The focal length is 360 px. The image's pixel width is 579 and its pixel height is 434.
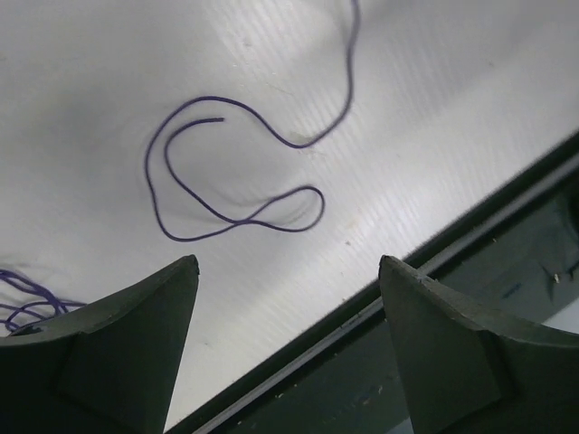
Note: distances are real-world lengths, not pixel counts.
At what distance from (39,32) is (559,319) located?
0.436 metres

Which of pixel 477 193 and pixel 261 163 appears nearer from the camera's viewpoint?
pixel 261 163

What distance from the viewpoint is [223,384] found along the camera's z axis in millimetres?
263

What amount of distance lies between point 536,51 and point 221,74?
0.183 metres

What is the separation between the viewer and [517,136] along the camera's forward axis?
0.227 m

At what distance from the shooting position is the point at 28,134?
0.154m

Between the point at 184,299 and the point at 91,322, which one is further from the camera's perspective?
the point at 184,299

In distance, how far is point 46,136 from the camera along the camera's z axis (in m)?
0.157

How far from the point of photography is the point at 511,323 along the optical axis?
0.261 ft

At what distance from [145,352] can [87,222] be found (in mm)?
109

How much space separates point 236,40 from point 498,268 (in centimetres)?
25.2

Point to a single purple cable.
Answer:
(291, 146)

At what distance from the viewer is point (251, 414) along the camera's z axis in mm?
284

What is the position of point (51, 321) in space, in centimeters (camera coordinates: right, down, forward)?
(-5.6, 2.2, 8.3)

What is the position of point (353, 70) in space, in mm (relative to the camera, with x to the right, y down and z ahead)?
(33, -78, 177)

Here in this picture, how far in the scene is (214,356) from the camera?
248mm

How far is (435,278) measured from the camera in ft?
0.875

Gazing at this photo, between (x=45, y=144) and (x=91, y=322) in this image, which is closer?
(x=91, y=322)
